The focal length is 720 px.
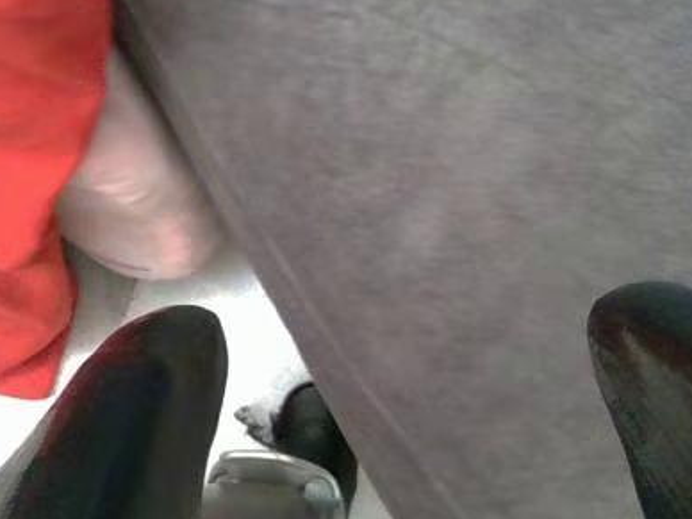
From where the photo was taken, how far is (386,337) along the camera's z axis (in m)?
0.252

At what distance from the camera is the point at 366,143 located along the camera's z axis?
9.37 inches

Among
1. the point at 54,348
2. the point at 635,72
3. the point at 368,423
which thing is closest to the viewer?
the point at 635,72

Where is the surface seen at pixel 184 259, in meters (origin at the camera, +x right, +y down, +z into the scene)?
(-0.119, 0.000, 0.518)

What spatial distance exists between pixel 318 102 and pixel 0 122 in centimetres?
13.4

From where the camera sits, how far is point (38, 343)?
55.3cm

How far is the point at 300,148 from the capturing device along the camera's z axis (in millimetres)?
246

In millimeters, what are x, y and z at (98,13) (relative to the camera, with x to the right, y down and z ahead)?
(-91, -90, 259)

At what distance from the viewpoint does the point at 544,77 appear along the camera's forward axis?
0.753ft

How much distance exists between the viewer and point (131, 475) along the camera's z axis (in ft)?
0.200

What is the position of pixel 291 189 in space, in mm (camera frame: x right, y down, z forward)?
(-20, -24, 253)

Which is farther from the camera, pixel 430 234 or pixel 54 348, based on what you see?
pixel 54 348

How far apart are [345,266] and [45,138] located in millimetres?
146

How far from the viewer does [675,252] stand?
227 millimetres

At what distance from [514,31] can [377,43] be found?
0.141ft

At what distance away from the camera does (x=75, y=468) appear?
59 millimetres

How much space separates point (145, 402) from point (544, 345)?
7.25 inches

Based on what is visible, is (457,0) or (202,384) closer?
(202,384)

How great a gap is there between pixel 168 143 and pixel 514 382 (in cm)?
22.5

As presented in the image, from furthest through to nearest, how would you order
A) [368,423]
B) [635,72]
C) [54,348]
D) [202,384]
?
[54,348], [368,423], [635,72], [202,384]

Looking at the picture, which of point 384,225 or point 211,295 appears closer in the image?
point 384,225

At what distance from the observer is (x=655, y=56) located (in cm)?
22.7

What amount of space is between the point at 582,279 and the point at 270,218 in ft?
0.359
